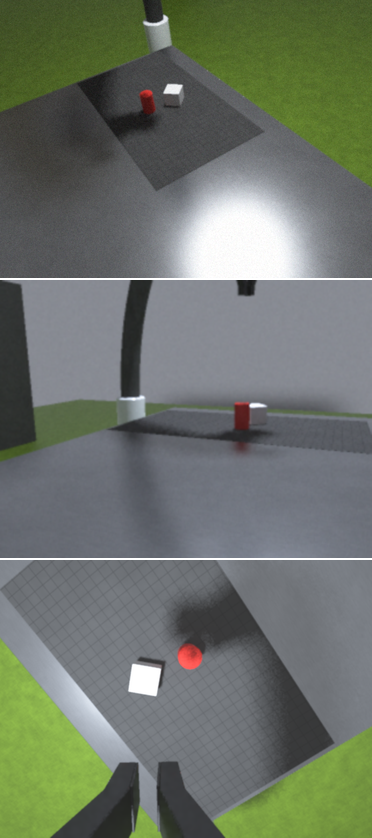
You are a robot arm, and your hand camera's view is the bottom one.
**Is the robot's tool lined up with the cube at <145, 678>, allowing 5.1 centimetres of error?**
yes

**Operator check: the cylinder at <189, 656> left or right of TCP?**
right

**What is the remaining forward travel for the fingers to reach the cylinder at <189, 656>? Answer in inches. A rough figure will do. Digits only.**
8

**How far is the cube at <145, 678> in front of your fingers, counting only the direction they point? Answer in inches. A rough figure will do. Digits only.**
9

